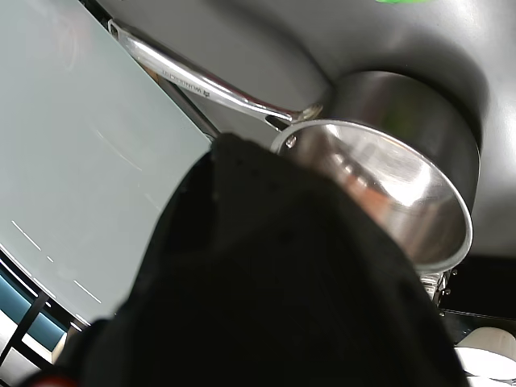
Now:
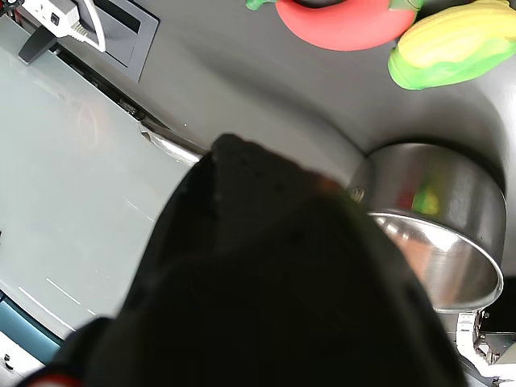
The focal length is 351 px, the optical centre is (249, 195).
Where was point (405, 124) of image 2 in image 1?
[379, 54]
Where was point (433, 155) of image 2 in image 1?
[405, 85]
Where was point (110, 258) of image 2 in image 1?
[59, 171]
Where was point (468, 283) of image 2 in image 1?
[432, 243]
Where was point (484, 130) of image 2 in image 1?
[464, 71]
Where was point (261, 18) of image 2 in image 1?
out of view
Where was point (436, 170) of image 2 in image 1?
[407, 98]
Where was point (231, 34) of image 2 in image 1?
out of view
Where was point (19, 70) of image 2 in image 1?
out of view
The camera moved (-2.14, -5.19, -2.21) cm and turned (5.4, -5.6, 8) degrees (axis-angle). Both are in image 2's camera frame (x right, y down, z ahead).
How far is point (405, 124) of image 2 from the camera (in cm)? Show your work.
In image 1: (379, 54)
Lens distortion: too large to triangulate
Depth: about 29.8 cm
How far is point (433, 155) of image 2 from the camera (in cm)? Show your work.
In image 1: (405, 85)
Lens distortion: too large to triangulate
Depth: about 27.6 cm
